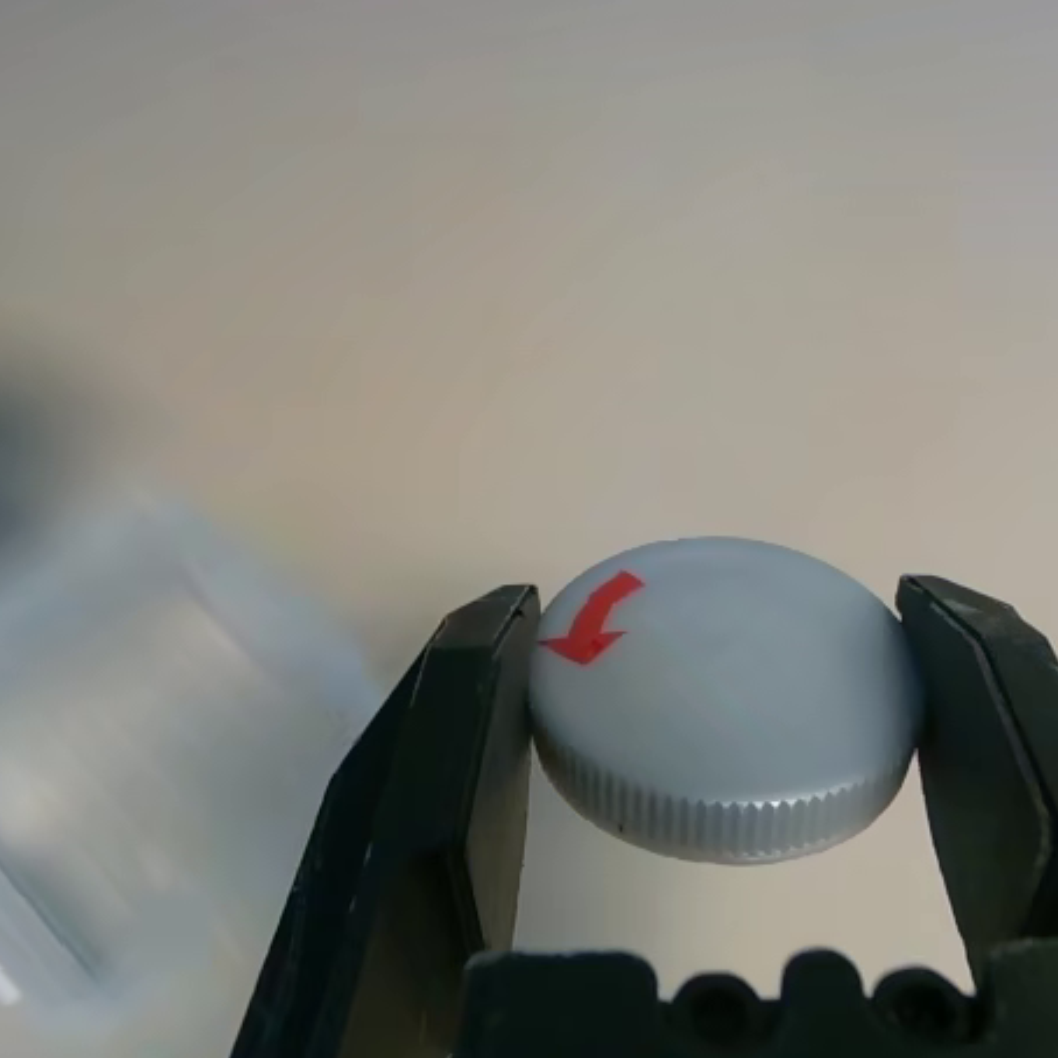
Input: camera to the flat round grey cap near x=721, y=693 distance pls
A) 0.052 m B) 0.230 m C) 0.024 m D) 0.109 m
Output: D
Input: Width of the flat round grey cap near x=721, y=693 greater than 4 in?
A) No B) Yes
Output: A
